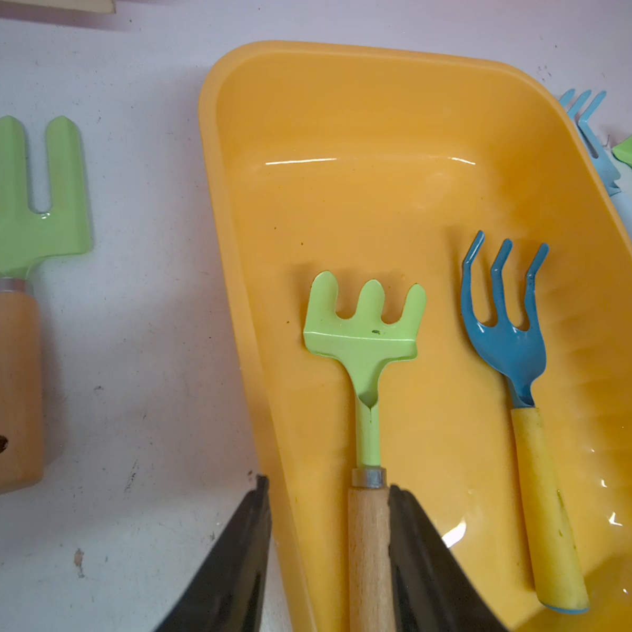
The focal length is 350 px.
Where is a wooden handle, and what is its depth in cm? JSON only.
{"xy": [7, 422], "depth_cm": 14.2}
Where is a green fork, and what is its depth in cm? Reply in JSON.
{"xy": [3, 242], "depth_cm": 17.9}
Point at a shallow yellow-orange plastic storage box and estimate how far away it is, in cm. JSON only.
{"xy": [372, 152], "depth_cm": 26.5}
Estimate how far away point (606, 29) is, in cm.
47.4
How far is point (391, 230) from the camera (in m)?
0.256
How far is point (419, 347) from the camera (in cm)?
23.5
